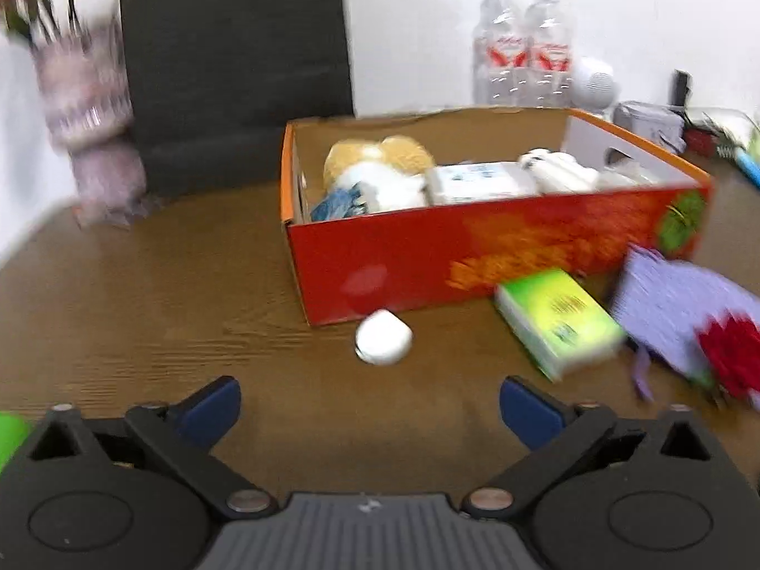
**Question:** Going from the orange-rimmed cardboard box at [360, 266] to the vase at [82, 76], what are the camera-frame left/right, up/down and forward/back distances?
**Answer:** 12.7 inches left, 8.8 inches up and 4.7 inches forward

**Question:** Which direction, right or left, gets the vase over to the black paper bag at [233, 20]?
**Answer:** right

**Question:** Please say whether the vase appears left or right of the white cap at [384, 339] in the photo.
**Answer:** left

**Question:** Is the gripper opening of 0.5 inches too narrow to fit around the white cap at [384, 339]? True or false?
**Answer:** true

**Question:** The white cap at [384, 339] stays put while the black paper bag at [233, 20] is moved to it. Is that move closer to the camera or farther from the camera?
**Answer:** closer

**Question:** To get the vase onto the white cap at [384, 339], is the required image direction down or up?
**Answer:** down

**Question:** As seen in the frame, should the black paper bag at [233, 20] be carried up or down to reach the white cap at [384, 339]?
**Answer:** down

